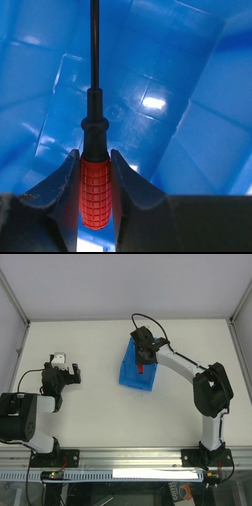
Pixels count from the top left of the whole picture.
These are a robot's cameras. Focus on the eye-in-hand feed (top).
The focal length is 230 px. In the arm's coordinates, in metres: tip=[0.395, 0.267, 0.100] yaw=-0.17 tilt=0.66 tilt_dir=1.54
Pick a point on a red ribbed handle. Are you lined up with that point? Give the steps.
Red ribbed handle: pixel (95, 191)
Where the gripper would land, going straight down: (96, 155)
Gap right in the image ~ 0.001 m
Gap up in the image ~ -0.018 m
Image right, in the arm's axes = (cos(yaw), sin(yaw)) = (cos(-0.17), sin(-0.17)) = (0.986, -0.169)
Image up, in the arm's axes = (-sin(yaw), cos(yaw)) = (0.169, 0.986)
Move = gap right * image right + gap up * image up = 0.001 * (0.986, -0.169) + (-0.018) * (0.169, 0.986) = (-0.002, -0.018) m
Target = tip + move = (0.395, 0.267) + (-0.002, -0.018) = (0.393, 0.249) m
Length of the move = sqrt((-0.002)**2 + (-0.018)**2) = 0.018 m
Lined up (within 0.02 m)? 0.018 < 0.02, so yes
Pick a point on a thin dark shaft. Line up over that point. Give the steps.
Thin dark shaft: pixel (94, 47)
Where the gripper would land, going straight down: (96, 155)
Gap right in the image ~ 0.000 m
Gap up in the image ~ 0.066 m
Image right, in the arm's axes = (cos(yaw), sin(yaw)) = (cos(-0.17), sin(-0.17)) = (0.986, -0.169)
Image up, in the arm's axes = (-sin(yaw), cos(yaw)) = (0.169, 0.986)
Move = gap right * image right + gap up * image up = 0.000 * (0.986, -0.169) + 0.066 * (0.169, 0.986) = (0.011, 0.065) m
Target = tip + move = (0.395, 0.267) + (0.011, 0.065) = (0.406, 0.332) m
Length of the move = sqrt(0.011**2 + 0.065**2) = 0.066 m
Lined up already (within 0.02 m)? 0.066 >= 0.02, so no
